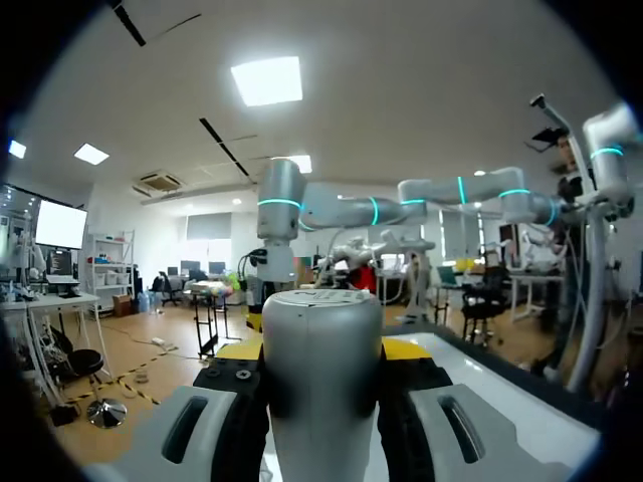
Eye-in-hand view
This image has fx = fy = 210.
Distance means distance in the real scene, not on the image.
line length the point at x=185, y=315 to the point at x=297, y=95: 420 centimeters
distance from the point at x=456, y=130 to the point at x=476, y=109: 49 centimeters
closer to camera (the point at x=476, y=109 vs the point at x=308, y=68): The point at x=308, y=68
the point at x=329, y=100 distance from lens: 182 centimeters
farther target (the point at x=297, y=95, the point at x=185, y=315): The point at x=185, y=315
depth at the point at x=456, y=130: 208 centimeters
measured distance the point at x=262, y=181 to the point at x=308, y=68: 167 centimeters
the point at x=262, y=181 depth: 46 centimeters
